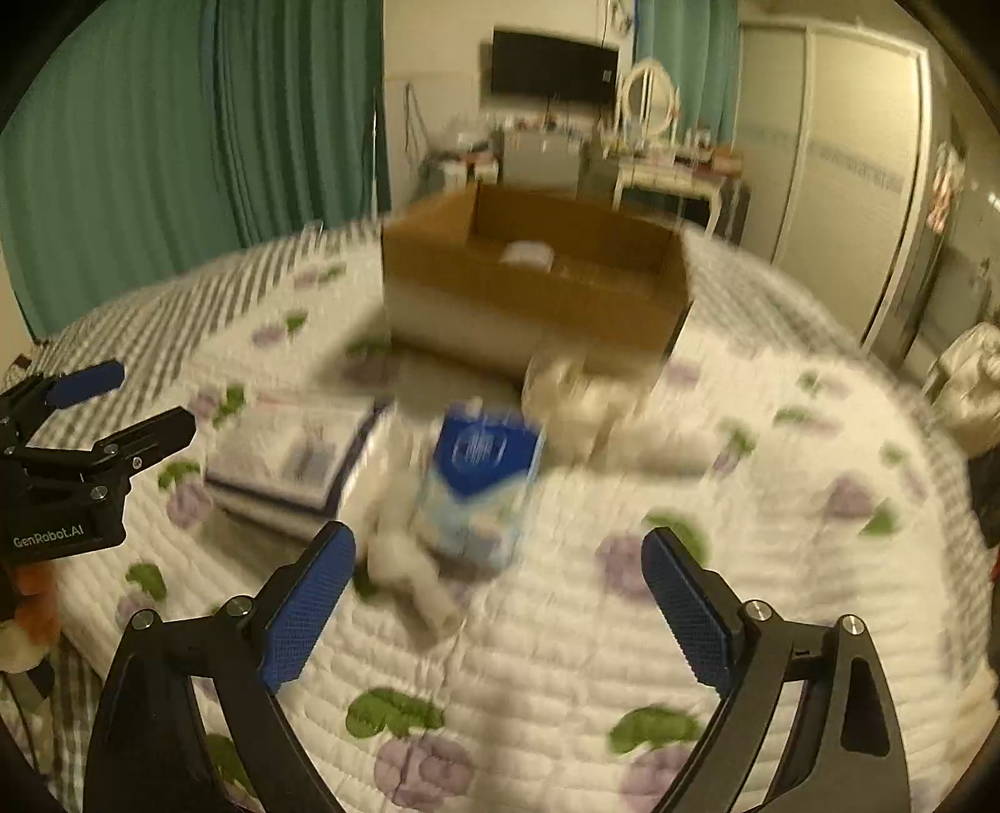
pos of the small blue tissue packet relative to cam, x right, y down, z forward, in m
(-0.007, 0.023, 0.185)
